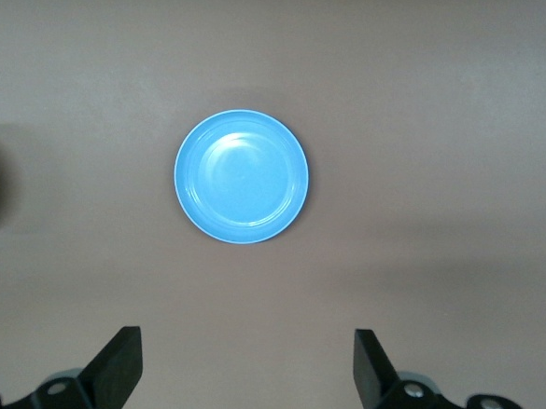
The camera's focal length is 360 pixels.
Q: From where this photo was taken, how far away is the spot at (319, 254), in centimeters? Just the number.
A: 56.6
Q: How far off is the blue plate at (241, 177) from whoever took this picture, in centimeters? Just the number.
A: 54.7
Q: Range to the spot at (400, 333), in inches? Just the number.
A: 22.8
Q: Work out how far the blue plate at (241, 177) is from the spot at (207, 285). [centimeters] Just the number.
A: 18.5
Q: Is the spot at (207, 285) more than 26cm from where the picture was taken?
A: yes
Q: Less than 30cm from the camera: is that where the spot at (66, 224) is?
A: no
